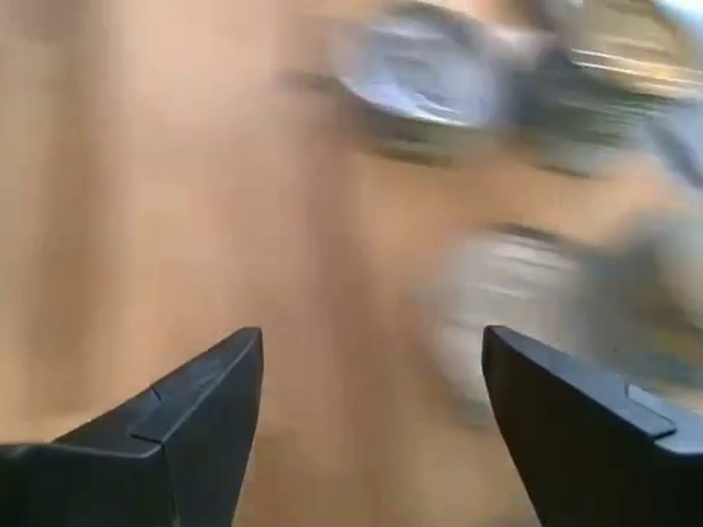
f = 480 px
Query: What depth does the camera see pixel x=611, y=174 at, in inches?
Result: 10.9 in
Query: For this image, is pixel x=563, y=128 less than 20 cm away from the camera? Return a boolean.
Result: False
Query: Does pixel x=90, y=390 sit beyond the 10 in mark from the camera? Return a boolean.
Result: False
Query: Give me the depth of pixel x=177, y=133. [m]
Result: 0.281 m
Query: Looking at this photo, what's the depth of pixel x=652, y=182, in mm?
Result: 282 mm
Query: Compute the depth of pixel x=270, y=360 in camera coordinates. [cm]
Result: 23.7 cm
